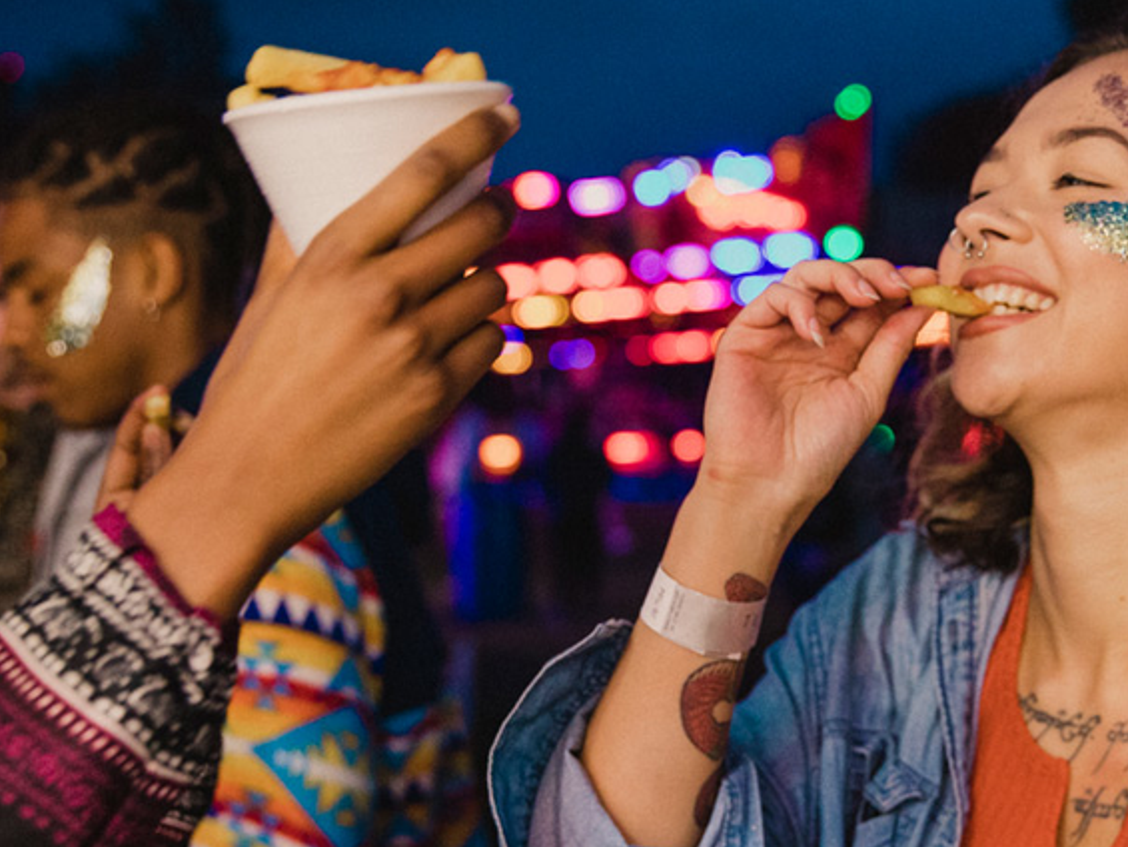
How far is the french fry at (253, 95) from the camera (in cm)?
145.8
